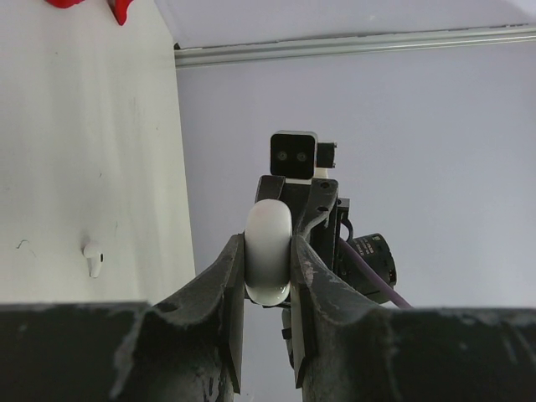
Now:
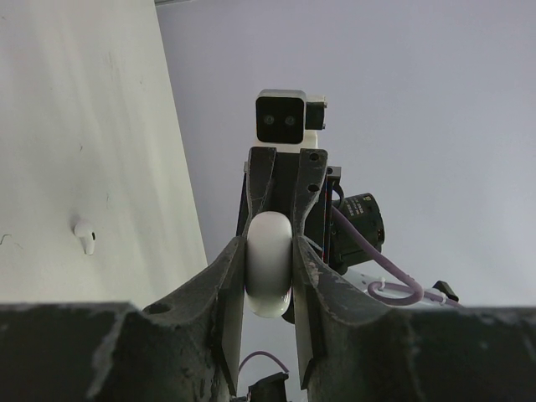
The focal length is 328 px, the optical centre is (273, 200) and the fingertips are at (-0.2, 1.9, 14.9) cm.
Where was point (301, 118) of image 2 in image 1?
[312, 155]
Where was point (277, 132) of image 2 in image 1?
[289, 168]
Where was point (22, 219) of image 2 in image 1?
[39, 228]
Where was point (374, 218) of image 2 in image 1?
[385, 257]
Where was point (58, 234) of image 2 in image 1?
[68, 251]
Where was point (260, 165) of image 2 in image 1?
[268, 188]
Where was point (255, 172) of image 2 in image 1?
[263, 192]
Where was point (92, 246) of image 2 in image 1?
[98, 269]
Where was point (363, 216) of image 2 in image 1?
[374, 255]
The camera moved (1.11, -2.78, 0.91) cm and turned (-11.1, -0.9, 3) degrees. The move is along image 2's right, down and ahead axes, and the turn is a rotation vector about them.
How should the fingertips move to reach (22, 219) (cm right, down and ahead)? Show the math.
In image 1: (39, 228)
Lens distortion: small
Without the rotation = (39, 228) rotated by (11.1, 0.9, -3) degrees = (47, 176)
Shift in y = 176 - 219 = -43 px
Pixels from centre = 176 - 200 = -24 px
Depth = (focal length * move down - pixels from centre * move ahead) / shift = (328 * (-2.78) - (-24) * 0.91) / (-43) = (-911.84 - (-21.84)) / (-43) = -890 / (-43) = 20.7 cm
Right of the camera ≈ -16.1 cm
Down from the camera ≈ 1.2 cm
Offset = (right, down, depth) - fingertips = (-16.1, 1.2, 20.7) - (-0.2, 1.9, 14.9) = (-15.9, -0.7, 5.8) cm
Between the fingers? no
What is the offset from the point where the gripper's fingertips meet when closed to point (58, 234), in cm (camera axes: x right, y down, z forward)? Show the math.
In image 1: (68, 251)
Lens distortion: small
Without the rotation = (68, 251) rotated by (11.1, 0.9, -3) degrees = (79, 197)
Shift in y = 197 - 234 = -37 px
Pixels from centre = 197 - 200 = -3 px
Depth = (focal length * move down - pixels from centre * move ahead) / shift = (328 * (-2.78) - (-3) * 0.91) / (-37) = (-911.84 - (-2.73)) / (-37) = -909.11 / (-37) = 24.6 cm
Right of the camera ≈ -16.4 cm
Down from the camera ≈ 2.6 cm
Offset = (right, down, depth) - fingertips = (-16.4, 2.6, 24.6) - (-0.2, 1.9, 14.9) = (-16.2, 0.7, 9.7) cm
Between the fingers? no
